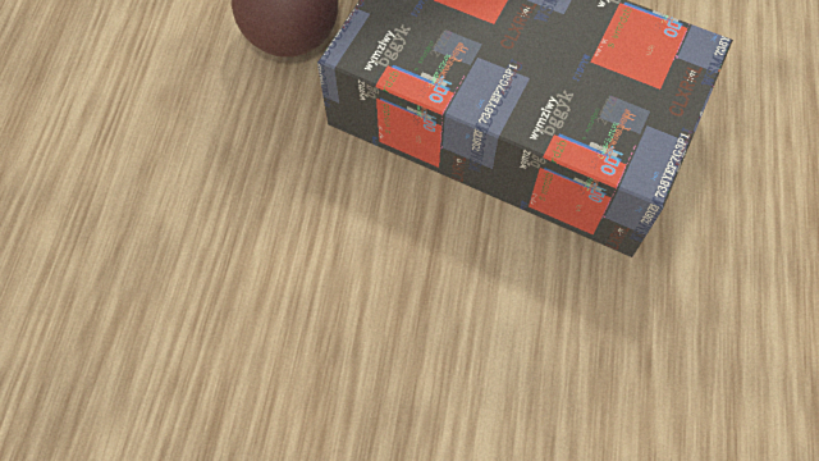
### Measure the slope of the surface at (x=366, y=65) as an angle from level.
0 degrees

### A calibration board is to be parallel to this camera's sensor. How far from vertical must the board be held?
65 degrees

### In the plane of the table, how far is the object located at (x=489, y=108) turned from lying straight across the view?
27 degrees

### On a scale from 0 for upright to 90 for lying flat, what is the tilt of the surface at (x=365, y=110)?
0 degrees

